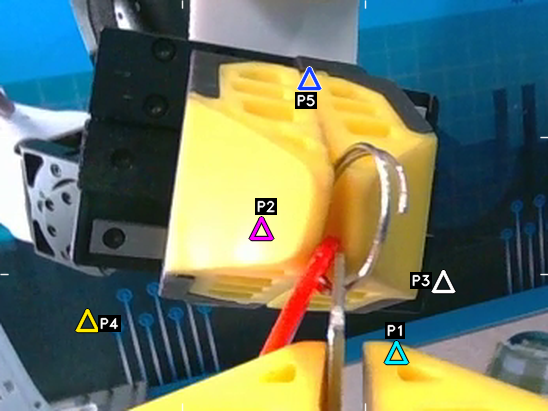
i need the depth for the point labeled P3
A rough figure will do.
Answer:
0.87 metres
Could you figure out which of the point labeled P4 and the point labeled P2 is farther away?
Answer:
the point labeled P4
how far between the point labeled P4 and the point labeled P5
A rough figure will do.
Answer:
0.72 metres
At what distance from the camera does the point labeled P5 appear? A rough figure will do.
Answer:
0.14 metres
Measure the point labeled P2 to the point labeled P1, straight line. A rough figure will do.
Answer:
0.03 metres
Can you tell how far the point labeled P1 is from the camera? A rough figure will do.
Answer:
0.09 metres
